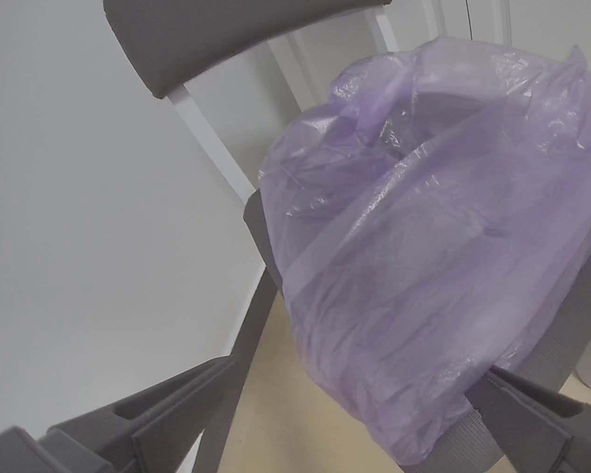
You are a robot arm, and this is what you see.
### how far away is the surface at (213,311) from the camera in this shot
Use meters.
It's 0.60m away.

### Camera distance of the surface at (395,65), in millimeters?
Around 212mm.

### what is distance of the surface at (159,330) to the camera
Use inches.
Estimated at 19in.

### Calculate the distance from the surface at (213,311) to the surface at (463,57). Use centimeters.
Best guess: 69cm.

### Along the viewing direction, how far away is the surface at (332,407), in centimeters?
Maybe 49cm.

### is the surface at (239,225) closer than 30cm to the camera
No

